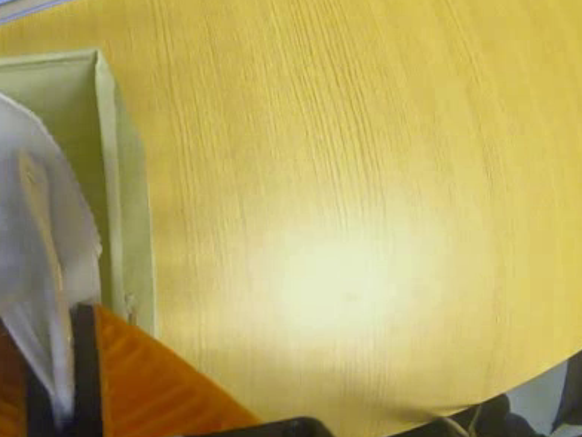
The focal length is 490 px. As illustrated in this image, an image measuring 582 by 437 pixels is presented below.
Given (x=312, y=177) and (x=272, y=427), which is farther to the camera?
(x=312, y=177)

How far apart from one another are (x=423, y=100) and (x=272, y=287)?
216 mm

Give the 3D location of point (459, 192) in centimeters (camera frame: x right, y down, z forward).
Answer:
(14.9, -1.6, 40.8)

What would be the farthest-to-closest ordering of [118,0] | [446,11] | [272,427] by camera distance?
[446,11] → [118,0] → [272,427]

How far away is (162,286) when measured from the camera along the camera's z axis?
1.197 ft

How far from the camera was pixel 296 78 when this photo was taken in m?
0.391

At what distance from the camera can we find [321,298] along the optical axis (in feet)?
1.266

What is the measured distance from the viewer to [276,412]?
0.380m

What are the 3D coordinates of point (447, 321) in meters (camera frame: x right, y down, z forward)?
(0.144, 0.104, 0.401)

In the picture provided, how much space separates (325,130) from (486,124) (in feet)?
0.520

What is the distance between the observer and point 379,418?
0.391 metres

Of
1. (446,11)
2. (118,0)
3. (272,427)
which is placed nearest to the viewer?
(272,427)

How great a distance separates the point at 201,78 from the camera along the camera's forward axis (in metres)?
0.375

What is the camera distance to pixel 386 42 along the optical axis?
0.408 meters

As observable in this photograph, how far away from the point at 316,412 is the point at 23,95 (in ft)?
1.157

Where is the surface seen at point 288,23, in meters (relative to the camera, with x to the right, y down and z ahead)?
(0.008, -0.187, 0.393)

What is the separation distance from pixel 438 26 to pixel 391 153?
149 mm

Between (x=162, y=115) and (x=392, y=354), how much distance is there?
29.8 centimetres

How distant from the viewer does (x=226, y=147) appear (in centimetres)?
37.6

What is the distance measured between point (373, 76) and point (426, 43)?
0.071 m

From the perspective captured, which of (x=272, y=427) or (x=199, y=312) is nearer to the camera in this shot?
(x=272, y=427)

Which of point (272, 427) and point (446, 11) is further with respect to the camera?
point (446, 11)

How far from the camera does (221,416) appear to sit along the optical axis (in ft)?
0.312
